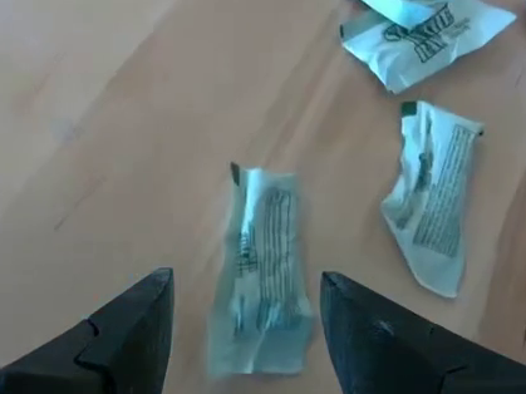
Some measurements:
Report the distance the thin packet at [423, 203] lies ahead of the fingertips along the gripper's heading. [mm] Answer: 27mm.
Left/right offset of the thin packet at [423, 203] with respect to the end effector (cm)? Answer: 5.6cm right.
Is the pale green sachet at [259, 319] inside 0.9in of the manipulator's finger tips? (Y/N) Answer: Y.
